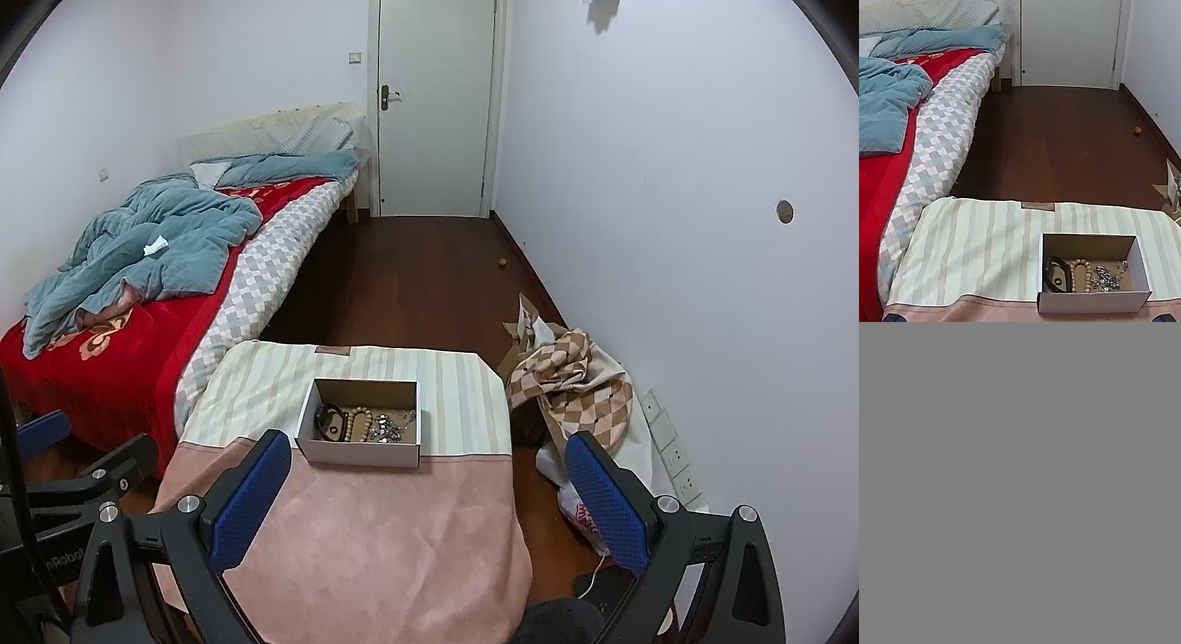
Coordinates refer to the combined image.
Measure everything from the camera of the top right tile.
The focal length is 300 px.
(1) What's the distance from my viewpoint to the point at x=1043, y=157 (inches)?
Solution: Approx. 63.9 inches.
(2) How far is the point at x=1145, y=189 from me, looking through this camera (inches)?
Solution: Approx. 55.5 inches.
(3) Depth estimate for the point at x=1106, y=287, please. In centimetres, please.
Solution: Approx. 47.3 centimetres.
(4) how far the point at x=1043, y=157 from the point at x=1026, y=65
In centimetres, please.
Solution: Approx. 114.7 centimetres.
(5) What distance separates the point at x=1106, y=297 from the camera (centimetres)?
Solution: Approx. 40.2 centimetres.
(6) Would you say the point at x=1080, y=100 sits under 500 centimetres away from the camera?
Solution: Yes.
